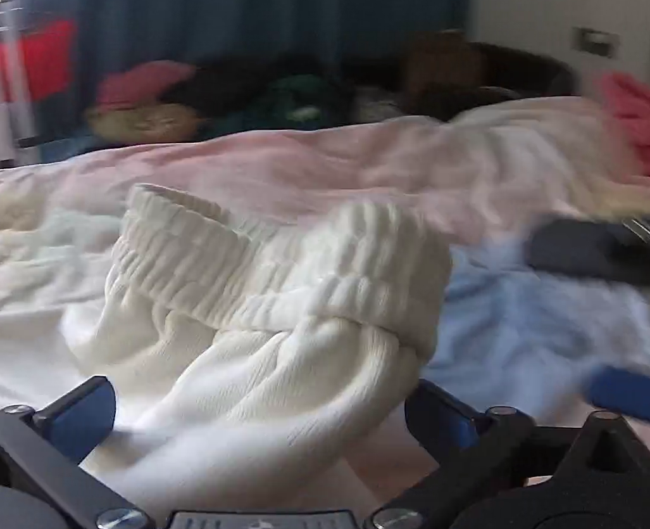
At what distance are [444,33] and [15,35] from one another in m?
1.385

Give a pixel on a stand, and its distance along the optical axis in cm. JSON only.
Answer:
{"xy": [17, 66], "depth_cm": 91.9}

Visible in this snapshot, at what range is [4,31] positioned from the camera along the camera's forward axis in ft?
2.832

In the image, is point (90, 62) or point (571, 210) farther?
point (90, 62)

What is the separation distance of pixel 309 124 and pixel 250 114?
16.4cm

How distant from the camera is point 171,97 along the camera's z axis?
120.7 centimetres

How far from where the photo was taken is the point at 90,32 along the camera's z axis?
123.3 cm

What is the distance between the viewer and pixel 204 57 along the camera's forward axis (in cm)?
144.4

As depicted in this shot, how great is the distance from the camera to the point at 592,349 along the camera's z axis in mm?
323

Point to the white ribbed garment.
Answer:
(270, 310)

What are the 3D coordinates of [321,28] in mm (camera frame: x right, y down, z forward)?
(6, -847, 1558)

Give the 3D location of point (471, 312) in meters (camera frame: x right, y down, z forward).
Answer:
(0.114, 0.036, 0.354)

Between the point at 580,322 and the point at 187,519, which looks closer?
the point at 187,519

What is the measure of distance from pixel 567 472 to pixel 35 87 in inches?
50.34

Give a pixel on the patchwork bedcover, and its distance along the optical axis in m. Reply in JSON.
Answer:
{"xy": [542, 317], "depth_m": 0.357}

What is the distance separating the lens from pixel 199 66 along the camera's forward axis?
50.41 inches

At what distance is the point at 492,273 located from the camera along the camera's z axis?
0.409 metres

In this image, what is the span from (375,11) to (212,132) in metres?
0.963

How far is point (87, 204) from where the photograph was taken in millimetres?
430

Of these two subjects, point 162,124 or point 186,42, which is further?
point 186,42
